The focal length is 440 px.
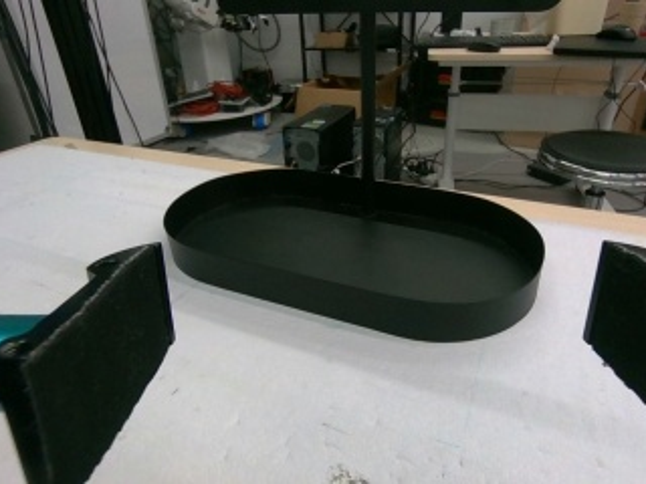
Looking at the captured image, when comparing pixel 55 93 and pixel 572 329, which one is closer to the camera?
pixel 572 329

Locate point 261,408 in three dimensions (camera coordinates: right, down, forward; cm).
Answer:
(-3.1, 8.5, 22.4)

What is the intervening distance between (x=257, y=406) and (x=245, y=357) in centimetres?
3.7

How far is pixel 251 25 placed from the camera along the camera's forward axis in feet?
10.29

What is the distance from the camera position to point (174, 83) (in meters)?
2.92

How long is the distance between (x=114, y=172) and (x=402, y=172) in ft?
5.54

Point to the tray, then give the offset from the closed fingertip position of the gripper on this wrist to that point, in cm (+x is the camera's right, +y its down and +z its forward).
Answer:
[358, 247], offset (1.8, -0.4, 24.1)

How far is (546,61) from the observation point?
3.988 feet

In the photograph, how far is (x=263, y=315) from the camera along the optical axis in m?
0.29

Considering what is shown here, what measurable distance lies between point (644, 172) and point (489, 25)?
1057 mm

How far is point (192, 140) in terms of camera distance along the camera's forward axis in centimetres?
278.1

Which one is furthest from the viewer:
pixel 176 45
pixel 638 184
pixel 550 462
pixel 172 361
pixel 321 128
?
pixel 176 45

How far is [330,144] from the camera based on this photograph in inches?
68.02

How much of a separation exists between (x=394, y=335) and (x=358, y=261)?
0.276 ft

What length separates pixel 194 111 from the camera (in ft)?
9.16

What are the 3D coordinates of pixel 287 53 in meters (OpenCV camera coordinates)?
(-0.263, -1.413, 3.283)

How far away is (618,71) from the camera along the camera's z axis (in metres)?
1.45

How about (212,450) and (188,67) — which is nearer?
(212,450)
